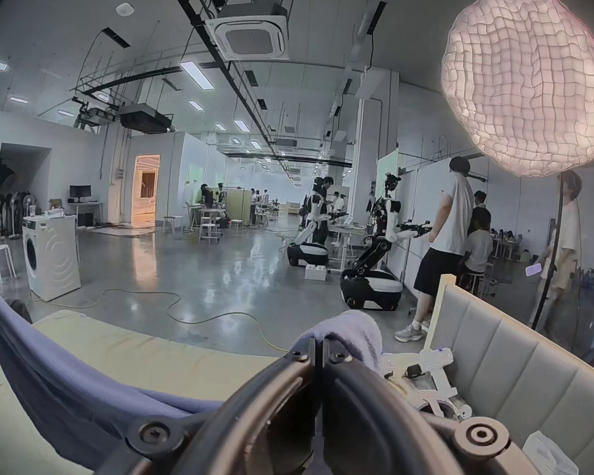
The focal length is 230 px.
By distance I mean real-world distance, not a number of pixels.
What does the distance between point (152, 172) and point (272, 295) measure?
626.9 centimetres

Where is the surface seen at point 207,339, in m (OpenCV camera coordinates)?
(-0.711, 0.790, 1.623)

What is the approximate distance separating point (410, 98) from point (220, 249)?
21.205 feet

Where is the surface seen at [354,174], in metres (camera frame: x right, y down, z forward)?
(1.427, -1.601, 5.588)

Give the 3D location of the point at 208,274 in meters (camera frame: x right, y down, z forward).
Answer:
(-1.285, 0.523, 3.178)

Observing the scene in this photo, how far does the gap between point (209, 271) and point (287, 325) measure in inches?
70.30

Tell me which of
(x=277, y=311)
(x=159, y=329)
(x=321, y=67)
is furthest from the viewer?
(x=321, y=67)

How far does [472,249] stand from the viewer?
8.163 ft

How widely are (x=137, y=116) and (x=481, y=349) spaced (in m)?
7.60

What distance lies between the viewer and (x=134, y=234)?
5.10 meters

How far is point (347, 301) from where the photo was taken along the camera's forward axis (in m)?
2.47

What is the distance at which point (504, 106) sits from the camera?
58.5cm

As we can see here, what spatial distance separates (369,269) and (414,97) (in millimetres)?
5830

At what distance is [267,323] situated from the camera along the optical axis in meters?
2.02

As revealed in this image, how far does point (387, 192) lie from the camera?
94.31 inches

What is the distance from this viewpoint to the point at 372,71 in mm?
3087

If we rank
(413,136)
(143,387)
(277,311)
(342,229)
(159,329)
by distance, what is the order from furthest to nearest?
1. (413,136)
2. (342,229)
3. (277,311)
4. (159,329)
5. (143,387)

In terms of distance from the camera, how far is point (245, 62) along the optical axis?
5009 mm

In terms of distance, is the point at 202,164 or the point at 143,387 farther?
the point at 202,164

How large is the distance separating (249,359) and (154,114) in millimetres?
7015

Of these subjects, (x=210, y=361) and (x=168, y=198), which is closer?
(x=210, y=361)

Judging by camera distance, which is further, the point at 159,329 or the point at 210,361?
the point at 159,329

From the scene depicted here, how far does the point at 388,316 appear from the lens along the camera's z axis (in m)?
2.24
